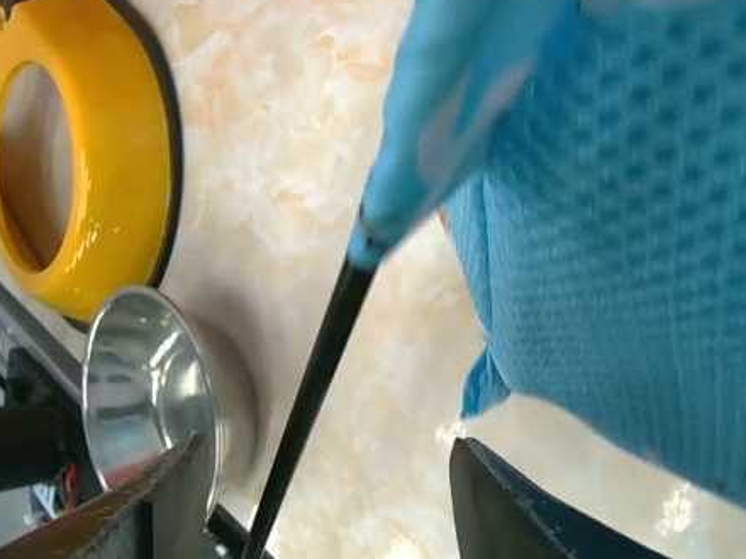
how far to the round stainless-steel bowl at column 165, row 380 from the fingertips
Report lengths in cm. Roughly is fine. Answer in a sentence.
The round stainless-steel bowl at column 165, row 380 is located 27 cm from the end effector's fingertips.
